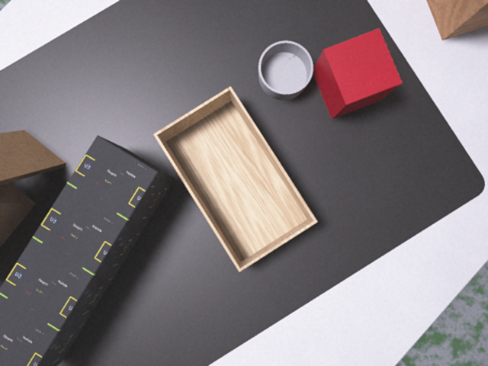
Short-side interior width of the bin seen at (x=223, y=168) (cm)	8.3cm
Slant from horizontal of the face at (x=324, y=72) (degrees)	90 deg
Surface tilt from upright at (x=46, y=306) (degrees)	90 deg
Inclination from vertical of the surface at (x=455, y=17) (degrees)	0 deg
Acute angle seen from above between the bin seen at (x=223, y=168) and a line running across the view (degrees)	58 deg
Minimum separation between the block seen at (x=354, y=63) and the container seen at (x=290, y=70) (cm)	0.4cm
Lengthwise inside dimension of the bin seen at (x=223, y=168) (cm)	15.0cm
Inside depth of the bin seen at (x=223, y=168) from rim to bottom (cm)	3.7cm
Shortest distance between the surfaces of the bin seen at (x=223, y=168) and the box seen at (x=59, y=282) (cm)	1.0cm
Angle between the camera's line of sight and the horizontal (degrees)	87 deg
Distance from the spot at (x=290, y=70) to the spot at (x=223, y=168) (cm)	12.7cm
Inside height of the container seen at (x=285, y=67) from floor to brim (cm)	2.1cm
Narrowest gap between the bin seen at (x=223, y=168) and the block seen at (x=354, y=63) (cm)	7.9cm
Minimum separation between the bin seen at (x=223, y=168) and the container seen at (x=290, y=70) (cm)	3.2cm
